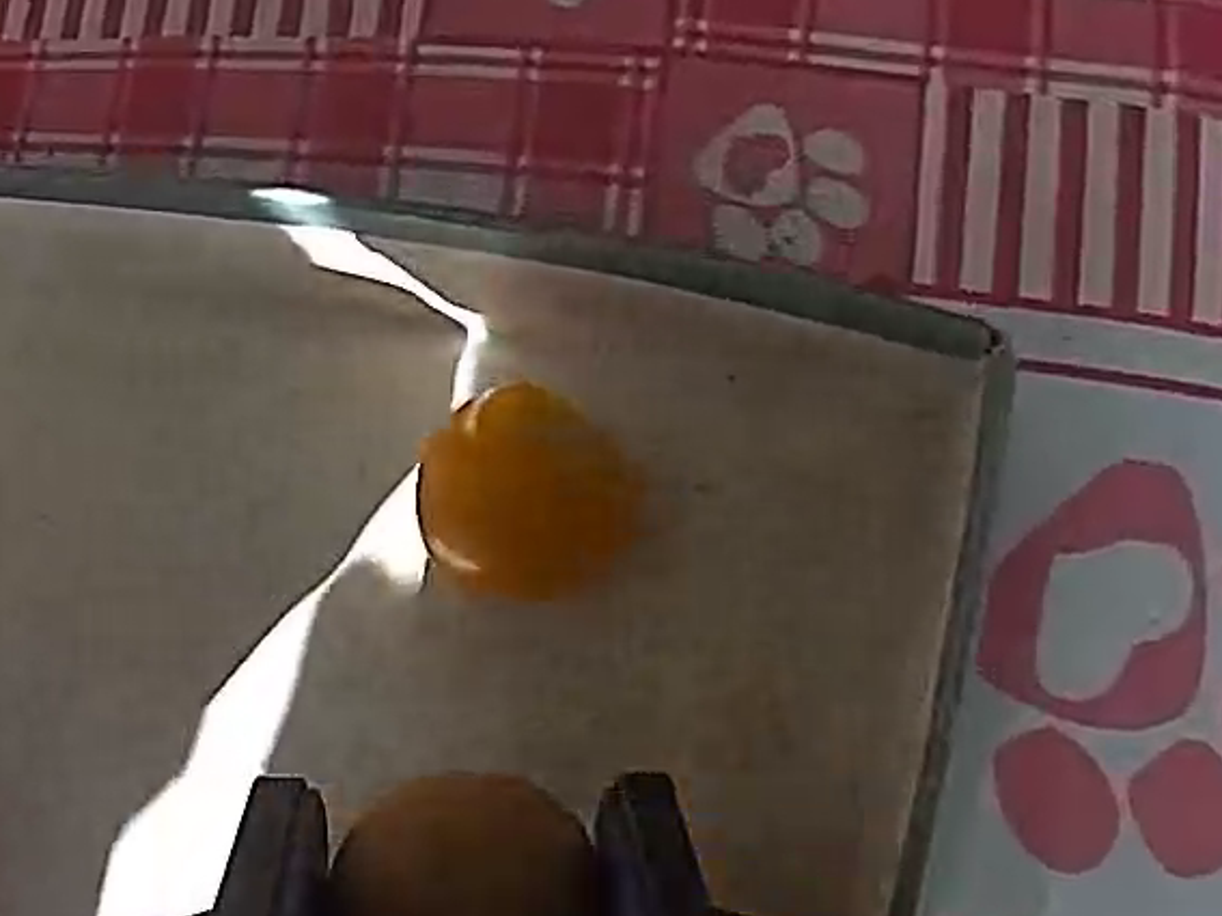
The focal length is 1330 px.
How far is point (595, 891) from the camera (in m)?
0.114
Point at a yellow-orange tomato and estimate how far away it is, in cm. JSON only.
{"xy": [526, 498], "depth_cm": 12.7}
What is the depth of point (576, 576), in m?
0.132
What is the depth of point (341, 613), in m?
0.149
